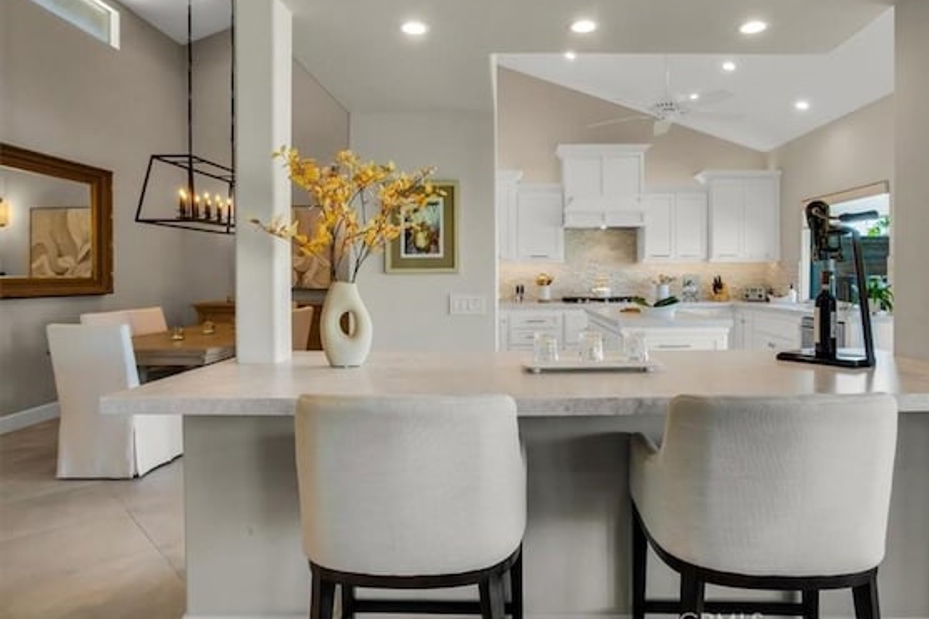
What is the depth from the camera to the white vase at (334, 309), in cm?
192.8
